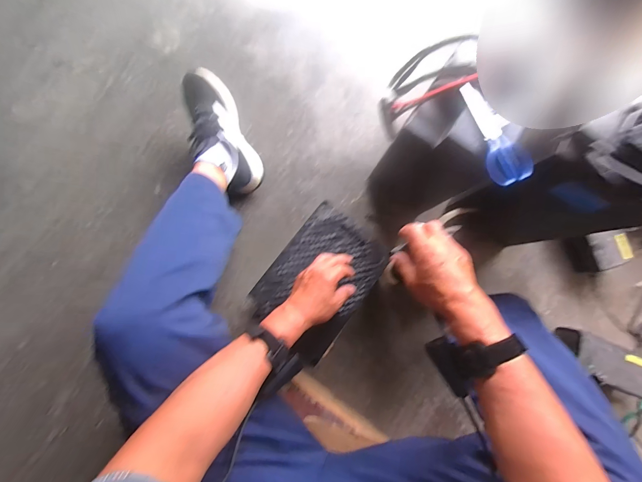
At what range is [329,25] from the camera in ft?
2.648

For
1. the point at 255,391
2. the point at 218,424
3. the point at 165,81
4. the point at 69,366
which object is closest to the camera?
the point at 218,424

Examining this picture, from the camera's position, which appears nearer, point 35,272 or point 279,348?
point 279,348

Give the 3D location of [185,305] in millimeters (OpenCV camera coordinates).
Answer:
(-191, 90, 400)

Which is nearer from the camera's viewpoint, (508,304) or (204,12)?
(508,304)

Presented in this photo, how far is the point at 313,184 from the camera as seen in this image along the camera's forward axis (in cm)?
71.6

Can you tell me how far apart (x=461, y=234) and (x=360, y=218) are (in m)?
0.259

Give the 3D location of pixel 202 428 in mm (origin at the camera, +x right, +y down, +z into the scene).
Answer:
(-129, 204, 310)

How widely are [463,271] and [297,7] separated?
0.861m

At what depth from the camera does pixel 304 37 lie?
2.605 feet

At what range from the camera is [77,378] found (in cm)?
61.2

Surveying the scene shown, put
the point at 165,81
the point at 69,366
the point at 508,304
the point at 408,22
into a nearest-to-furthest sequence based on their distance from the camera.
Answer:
1. the point at 508,304
2. the point at 69,366
3. the point at 165,81
4. the point at 408,22

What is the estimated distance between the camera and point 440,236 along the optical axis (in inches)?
16.05

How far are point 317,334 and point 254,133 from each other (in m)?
0.501

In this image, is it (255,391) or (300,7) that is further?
(300,7)

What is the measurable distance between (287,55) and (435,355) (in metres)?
0.804

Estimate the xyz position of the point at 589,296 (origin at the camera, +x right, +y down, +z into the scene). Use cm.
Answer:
(67.1, 13.9, 71.1)

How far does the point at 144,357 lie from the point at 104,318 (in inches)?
2.59

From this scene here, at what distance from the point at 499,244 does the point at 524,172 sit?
34.0cm

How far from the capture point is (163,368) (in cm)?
35.0

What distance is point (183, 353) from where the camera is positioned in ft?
1.213

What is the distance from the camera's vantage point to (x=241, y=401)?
1.146ft

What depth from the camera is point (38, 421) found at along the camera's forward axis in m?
0.601
